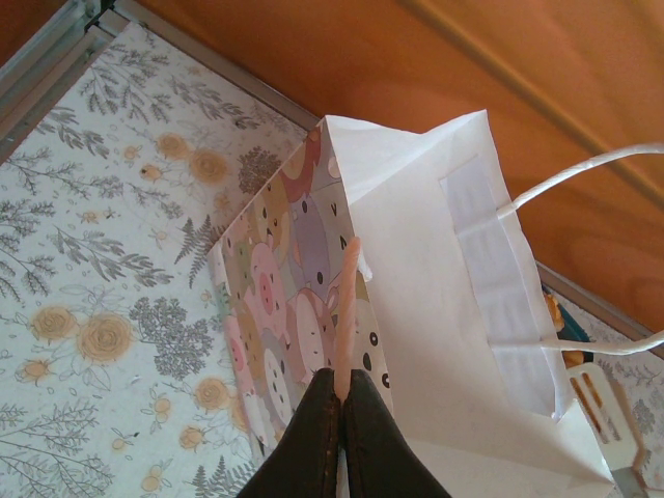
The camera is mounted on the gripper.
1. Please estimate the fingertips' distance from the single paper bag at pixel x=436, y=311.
The straight-line distance between the gripper tips and the single paper bag at pixel x=436, y=311 is 7.3 in.
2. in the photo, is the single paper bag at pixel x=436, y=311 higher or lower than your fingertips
The single paper bag at pixel x=436, y=311 is higher in the photo.
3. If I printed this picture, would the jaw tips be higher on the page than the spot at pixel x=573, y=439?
Yes.
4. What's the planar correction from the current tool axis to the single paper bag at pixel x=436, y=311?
In the gripper frame, pointing the fingers straight at the single paper bag at pixel x=436, y=311 calls for a shift of 2.6 in to the right and 3.3 in down.
